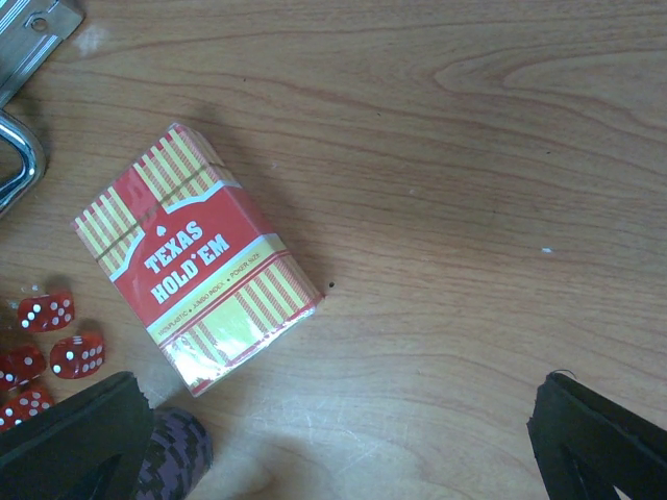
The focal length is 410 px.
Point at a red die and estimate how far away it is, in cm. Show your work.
Pixel: (45, 313)
Opposite edges: (43, 296), (49, 330)
Span in pixels = √((49 − 43)² + (330 − 296)²) = 35 px
Physical span ≈ 1.6 cm
Distance = focal length × physical span / span in pixels = 410 × 1.6 / 35 = 18.7 cm
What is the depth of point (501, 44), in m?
0.155
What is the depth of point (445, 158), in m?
0.162
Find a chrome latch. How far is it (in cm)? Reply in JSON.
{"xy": [33, 25], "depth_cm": 17.0}
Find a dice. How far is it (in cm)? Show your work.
Pixel: (24, 364)
Opposite edges: (11, 350), (26, 382)
Span in pixels = √((26 − 11)² + (382 − 350)²) = 35 px
Physical span ≈ 1.7 cm
Distance = focal length × physical span / span in pixels = 410 × 1.7 / 35 = 19.9 cm
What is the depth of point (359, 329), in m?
0.173
